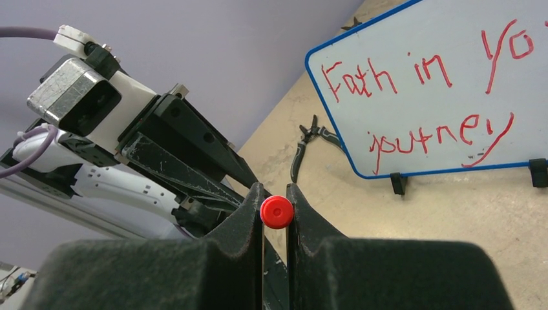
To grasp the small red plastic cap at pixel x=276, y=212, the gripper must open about 0.4 inches.
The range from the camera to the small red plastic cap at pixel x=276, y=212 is 3.4 inches.
